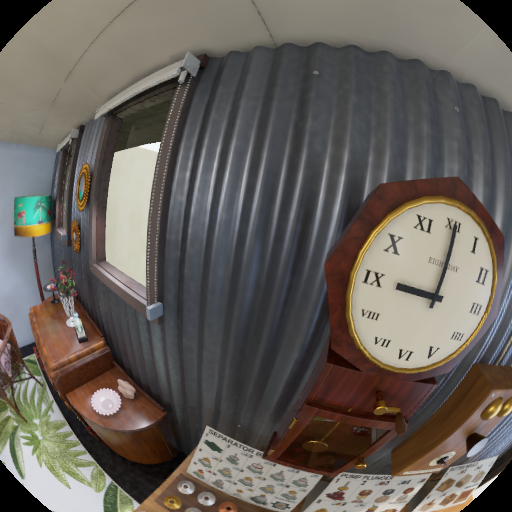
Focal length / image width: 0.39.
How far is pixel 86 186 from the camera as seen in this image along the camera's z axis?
638 mm

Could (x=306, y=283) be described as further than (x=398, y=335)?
Yes

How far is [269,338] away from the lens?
399mm

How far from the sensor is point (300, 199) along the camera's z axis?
329 millimetres

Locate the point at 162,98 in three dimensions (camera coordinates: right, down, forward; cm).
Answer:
(-30.6, -51.6, 44.9)

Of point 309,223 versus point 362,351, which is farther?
point 309,223

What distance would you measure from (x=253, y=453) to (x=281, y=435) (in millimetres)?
235

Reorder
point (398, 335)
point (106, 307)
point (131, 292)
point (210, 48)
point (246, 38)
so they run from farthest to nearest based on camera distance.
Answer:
point (106, 307) > point (131, 292) > point (210, 48) > point (246, 38) > point (398, 335)

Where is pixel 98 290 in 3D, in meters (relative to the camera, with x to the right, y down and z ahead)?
(-0.766, 0.168, 0.736)

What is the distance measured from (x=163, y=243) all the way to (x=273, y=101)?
42.1 centimetres

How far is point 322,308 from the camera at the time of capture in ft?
1.147

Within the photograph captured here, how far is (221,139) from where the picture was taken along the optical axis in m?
0.383

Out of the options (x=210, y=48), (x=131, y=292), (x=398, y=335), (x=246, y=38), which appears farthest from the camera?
(x=131, y=292)

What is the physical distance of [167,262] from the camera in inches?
18.93

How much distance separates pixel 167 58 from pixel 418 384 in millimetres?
955

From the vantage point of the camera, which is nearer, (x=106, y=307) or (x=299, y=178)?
(x=299, y=178)

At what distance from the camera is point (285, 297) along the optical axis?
37.6 cm

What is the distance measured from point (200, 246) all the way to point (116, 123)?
0.726 meters

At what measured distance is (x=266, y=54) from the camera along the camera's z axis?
0.971 ft

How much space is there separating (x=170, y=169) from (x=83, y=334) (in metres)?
0.925

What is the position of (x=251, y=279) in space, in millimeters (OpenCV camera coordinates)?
(-9, 48, 398)

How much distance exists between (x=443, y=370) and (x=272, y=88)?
0.607m

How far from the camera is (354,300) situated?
0.222 m
